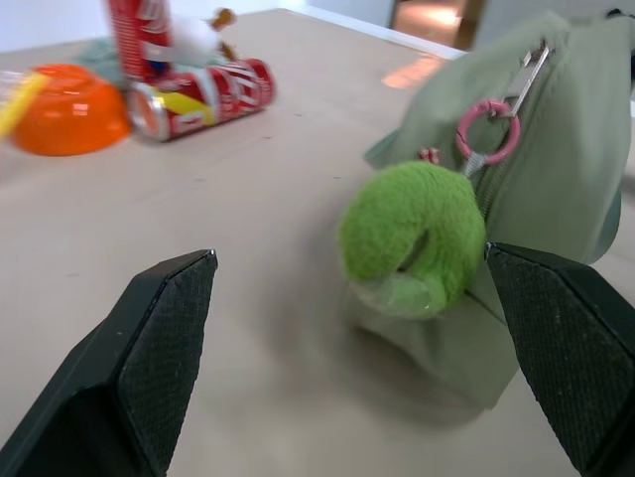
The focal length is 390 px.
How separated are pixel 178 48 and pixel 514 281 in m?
0.459

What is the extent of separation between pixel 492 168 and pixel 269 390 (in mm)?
151

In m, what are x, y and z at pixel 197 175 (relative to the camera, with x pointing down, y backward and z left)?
(-0.056, -0.347, 0.106)

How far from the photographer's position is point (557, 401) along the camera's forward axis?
0.238 ft

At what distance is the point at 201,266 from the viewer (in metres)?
0.095

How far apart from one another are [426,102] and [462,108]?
1.9cm

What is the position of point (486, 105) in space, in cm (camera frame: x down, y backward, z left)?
(-5.1, -15.1, -6.6)

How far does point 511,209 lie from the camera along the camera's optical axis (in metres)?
0.145

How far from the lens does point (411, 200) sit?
0.130m

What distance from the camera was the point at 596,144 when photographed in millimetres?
137

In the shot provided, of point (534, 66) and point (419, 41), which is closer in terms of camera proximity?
point (534, 66)

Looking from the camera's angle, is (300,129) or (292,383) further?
(300,129)

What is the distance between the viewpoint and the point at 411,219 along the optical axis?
13.0 cm

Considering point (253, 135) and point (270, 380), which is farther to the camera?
point (253, 135)

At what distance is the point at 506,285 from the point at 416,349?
0.107 m

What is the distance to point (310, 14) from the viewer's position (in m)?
0.834

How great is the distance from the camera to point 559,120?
14.1 cm
